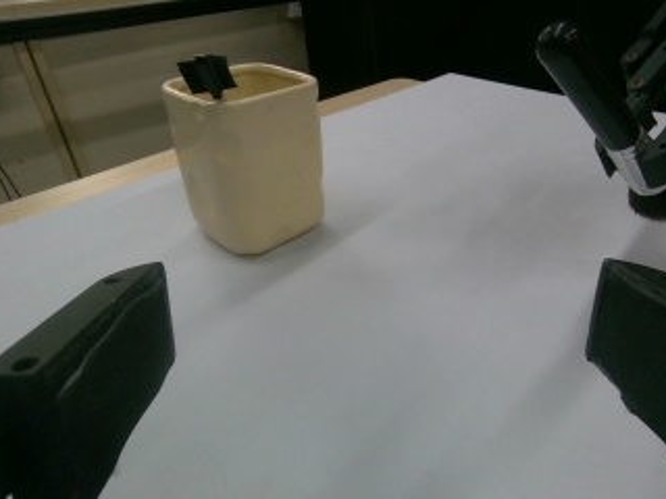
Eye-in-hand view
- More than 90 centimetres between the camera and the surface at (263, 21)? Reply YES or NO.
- YES
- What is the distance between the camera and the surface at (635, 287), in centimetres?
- 8.0 centimetres
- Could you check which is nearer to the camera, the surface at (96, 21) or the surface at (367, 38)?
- the surface at (96, 21)
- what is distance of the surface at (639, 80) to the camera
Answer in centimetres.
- 23.6 centimetres
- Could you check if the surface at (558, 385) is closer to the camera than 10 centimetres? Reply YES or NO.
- NO
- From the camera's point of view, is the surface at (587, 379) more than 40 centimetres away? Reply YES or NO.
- NO
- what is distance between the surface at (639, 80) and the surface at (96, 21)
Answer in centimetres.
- 102.6 centimetres
